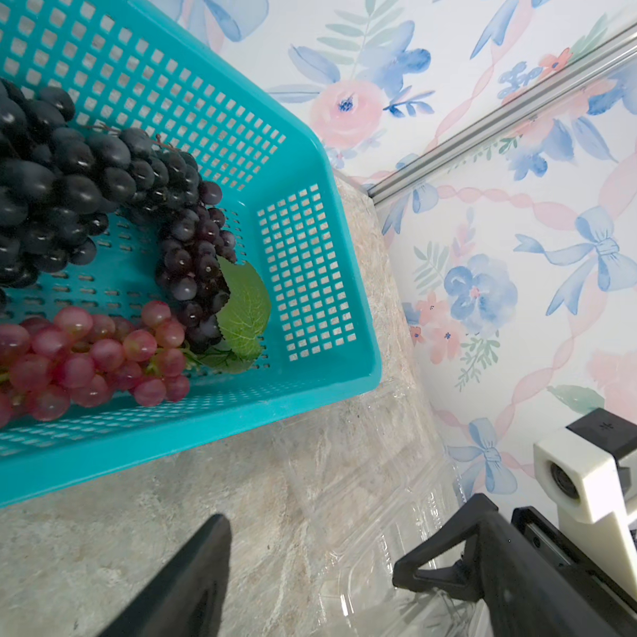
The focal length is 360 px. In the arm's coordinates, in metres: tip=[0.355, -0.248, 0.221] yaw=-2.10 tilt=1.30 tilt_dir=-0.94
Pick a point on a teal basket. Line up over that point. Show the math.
Teal basket: pixel (140, 74)
Spot straight below the gripper: (48, 561)
Offset right in the picture ≈ -0.087 m, ignoring height (the point only appears right of the landing spot because of the viewpoint)
Offset up in the picture ≈ 0.267 m
Picture right, in the arm's axes = (cos(yaw), sin(yaw)) = (cos(-2.10), sin(-2.10)) = (-0.505, -0.863)
Picture up, in the arm's axes = (-sin(yaw), cos(yaw)) = (0.863, -0.505)
Move = offset right × picture right + offset up × picture up = -0.087 × (-0.505, -0.863) + 0.267 × (0.863, -0.505) = (0.274, -0.060) m
Goal = tip + move = (0.355, -0.248) + (0.274, -0.060) = (0.629, -0.308) m
Length of the move = √(0.274² + (-0.060)²) = 0.280 m
Lined up before the move (within 0.02 m)? 0.280 ≥ 0.02, so no
